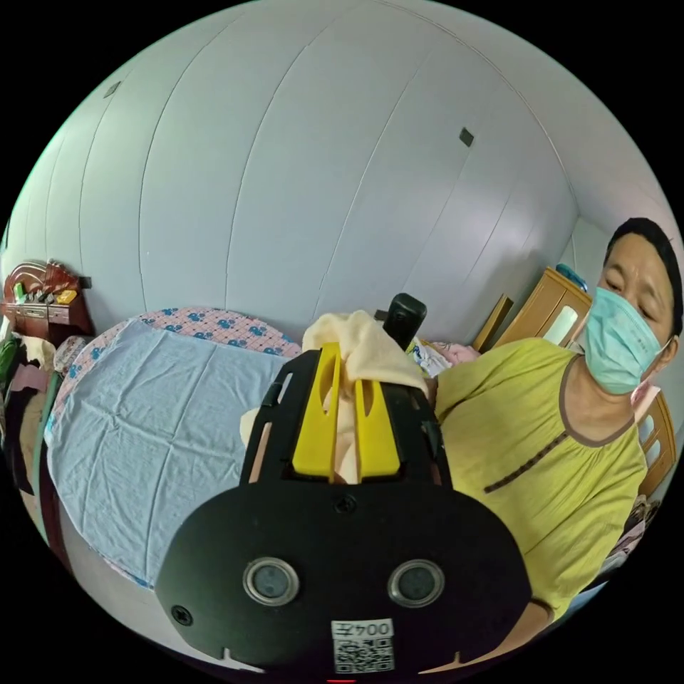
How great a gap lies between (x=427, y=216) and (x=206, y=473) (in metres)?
1.87

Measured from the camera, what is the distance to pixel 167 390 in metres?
0.71

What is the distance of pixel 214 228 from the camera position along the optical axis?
3.088 feet

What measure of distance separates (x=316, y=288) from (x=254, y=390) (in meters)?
0.84

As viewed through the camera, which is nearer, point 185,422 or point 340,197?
point 185,422

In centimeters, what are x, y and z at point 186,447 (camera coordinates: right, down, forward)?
(-62.1, 38.8, 58.5)

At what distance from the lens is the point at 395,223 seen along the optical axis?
117.6 cm

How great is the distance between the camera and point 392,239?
1254mm

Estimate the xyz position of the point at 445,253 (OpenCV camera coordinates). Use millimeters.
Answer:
(794, -742, 1358)

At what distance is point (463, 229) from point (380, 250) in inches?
28.99

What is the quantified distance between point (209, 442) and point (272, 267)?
108.3 centimetres

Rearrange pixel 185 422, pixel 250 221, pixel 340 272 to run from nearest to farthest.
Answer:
pixel 185 422, pixel 250 221, pixel 340 272

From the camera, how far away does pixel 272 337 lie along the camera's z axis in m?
1.28

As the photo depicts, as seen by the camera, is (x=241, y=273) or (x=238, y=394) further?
(x=241, y=273)

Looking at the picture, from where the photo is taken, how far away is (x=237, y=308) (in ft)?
4.46

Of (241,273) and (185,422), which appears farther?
(241,273)

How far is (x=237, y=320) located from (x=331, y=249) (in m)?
0.81

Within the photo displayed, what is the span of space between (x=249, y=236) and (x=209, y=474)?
49.54 inches

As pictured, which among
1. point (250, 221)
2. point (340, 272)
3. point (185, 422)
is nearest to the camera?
point (185, 422)

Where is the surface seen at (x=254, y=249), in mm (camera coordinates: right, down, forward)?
(-568, -627, 1111)

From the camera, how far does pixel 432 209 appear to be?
1131 mm

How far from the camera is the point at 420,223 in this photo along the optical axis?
47.09 inches

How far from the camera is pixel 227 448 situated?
660 millimetres
